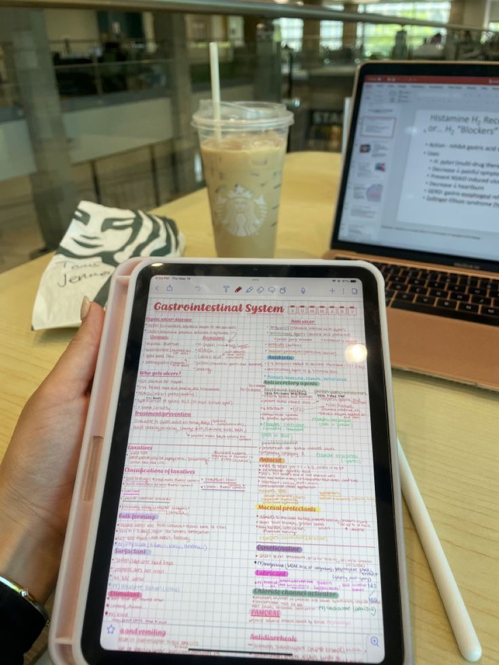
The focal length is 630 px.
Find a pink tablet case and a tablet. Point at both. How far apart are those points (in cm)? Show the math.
Pink tablet case: pixel (96, 474), depth: about 33.5 cm
Tablet: pixel (249, 472), depth: about 33.3 cm
Gap across the image: about 8.1 cm
Depth gap = 33.5 - 33.3 = 0.2 cm
Straight-line distance = sqrt(gap across the image^2 + depth gap^2) = sqrt(8.1^2 + 0.2^2) = 8.1 cm
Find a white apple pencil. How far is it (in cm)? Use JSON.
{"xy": [439, 565], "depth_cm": 32.8}
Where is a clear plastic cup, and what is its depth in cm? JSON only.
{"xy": [244, 173], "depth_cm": 55.9}
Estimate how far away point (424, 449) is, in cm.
40.1
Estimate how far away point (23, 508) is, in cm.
37.0
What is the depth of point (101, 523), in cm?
31.9
